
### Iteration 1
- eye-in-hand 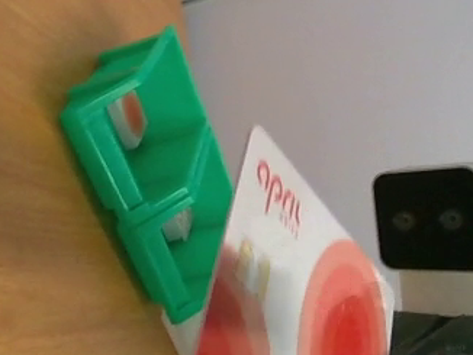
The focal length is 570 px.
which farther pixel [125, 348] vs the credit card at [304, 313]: pixel [125, 348]
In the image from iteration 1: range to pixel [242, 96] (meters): 0.897

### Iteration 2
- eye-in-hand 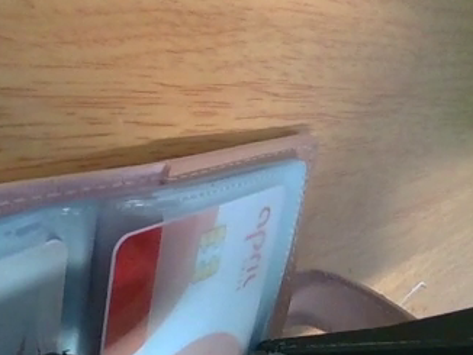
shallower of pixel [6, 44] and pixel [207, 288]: pixel [6, 44]

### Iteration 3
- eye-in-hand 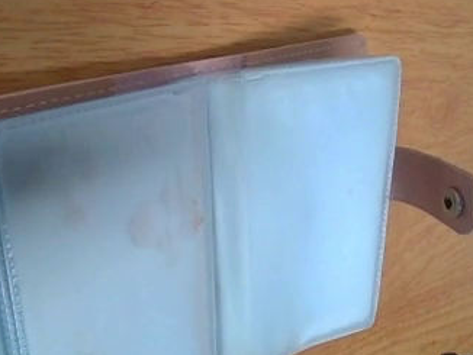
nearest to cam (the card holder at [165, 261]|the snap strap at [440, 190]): card holder
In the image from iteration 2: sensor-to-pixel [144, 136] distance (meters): 0.101
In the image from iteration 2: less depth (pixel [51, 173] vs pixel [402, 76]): pixel [51, 173]
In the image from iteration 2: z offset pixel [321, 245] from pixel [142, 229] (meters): 0.085
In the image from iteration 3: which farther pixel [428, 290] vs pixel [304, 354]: pixel [428, 290]
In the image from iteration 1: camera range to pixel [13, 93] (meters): 0.410
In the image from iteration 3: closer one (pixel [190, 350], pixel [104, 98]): pixel [104, 98]
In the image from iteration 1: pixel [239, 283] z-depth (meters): 0.104
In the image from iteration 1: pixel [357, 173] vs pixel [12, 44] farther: pixel [357, 173]
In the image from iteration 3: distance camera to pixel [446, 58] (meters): 0.242
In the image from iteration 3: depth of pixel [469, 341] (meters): 0.328
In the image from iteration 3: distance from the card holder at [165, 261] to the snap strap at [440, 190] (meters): 0.102
